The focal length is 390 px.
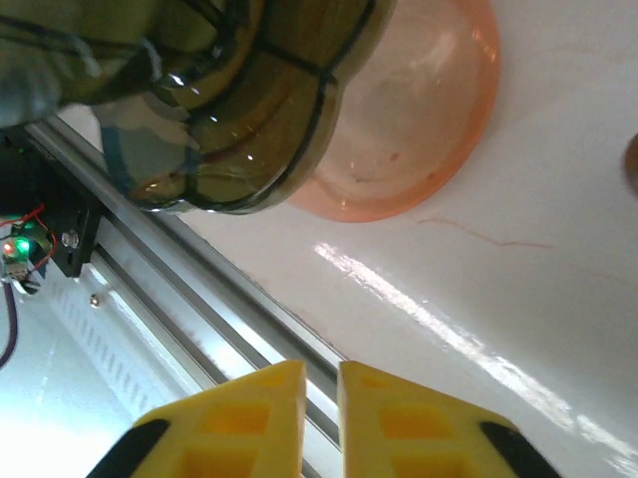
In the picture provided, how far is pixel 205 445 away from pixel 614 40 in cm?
15.5

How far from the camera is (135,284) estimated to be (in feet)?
0.89

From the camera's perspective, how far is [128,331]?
279 mm

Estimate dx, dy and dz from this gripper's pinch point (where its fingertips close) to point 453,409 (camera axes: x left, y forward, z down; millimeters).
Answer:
(-22, -27, -4)

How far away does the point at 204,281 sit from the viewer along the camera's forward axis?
0.23m

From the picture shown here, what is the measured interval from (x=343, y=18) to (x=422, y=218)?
0.333 ft

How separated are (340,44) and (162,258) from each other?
0.22 m

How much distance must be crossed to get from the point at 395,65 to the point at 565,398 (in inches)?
5.46

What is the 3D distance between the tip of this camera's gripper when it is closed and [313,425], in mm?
114

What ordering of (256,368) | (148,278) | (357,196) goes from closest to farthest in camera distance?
(357,196), (256,368), (148,278)

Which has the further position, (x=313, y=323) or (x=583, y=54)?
(x=313, y=323)

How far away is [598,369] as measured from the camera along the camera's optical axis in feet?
0.41

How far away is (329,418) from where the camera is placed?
0.612ft

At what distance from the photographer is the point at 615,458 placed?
0.411ft

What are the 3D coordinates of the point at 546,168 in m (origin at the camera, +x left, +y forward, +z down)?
(-0.078, 0.131, -0.024)

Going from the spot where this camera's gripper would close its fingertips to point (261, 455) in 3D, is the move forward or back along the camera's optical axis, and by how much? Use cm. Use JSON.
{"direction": "back", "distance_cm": 3.9}

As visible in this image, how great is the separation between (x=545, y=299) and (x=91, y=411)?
342 millimetres

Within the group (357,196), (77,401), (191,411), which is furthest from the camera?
(77,401)

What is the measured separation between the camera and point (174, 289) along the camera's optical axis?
0.25 meters

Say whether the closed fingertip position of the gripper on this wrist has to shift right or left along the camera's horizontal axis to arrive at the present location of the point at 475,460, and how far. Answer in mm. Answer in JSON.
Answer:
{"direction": "right", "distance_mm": 21}

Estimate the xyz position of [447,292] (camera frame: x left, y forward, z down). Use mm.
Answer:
(-51, 152, 21)

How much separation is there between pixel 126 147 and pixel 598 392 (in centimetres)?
16.1

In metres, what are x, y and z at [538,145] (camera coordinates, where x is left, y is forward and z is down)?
(-0.075, 0.132, -0.032)

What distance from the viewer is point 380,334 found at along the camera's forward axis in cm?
16.9

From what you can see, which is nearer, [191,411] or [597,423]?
[191,411]

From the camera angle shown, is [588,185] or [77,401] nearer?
[588,185]

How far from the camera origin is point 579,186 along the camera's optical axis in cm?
12.7
